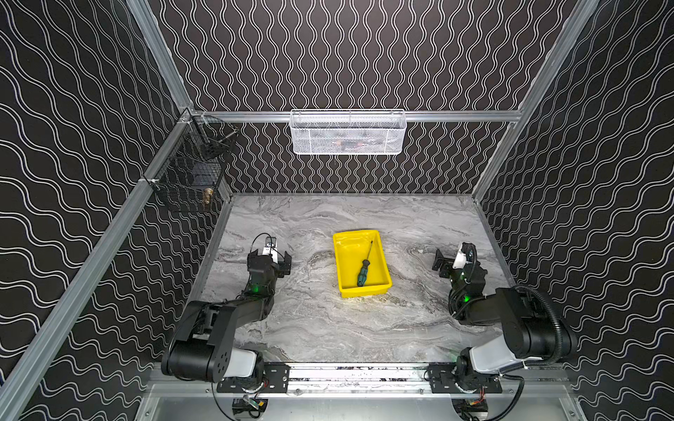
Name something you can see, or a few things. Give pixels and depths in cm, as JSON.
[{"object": "green handled screwdriver", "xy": [362, 278], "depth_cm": 92.7}, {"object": "aluminium left corner post", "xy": [147, 24], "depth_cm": 72.2}, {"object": "aluminium left side rail", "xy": [128, 228], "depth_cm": 63.8}, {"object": "yellow plastic bin", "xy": [351, 249], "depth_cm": 104.1}, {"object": "aluminium horizontal back rail", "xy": [196, 116], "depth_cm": 92.7}, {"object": "black wire basket", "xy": [192, 171], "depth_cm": 93.0}]
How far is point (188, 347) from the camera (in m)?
0.444
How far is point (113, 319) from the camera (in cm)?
64.1
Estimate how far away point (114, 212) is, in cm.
63.5
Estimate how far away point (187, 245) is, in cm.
95.5
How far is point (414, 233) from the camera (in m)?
1.090
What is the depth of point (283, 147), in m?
1.090
